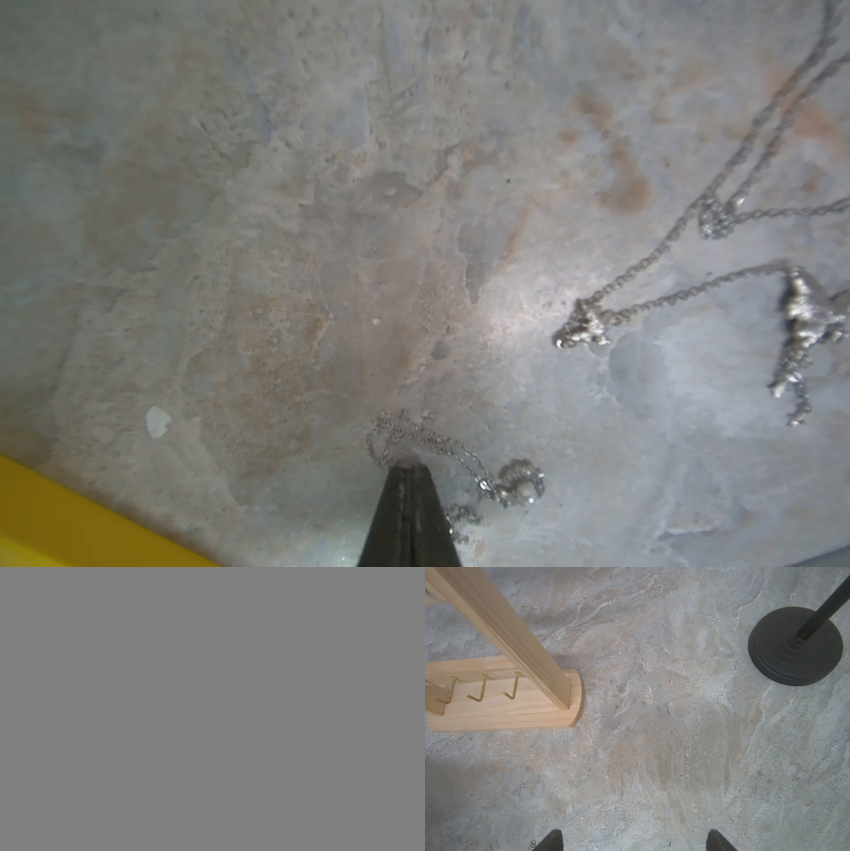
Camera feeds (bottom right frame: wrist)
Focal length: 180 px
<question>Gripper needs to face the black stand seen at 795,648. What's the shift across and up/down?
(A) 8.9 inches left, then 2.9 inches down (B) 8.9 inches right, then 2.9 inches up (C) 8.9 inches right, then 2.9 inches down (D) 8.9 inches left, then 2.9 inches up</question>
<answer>(B) 8.9 inches right, then 2.9 inches up</answer>
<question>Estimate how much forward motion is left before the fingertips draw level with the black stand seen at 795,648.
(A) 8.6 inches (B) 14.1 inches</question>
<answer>(A) 8.6 inches</answer>
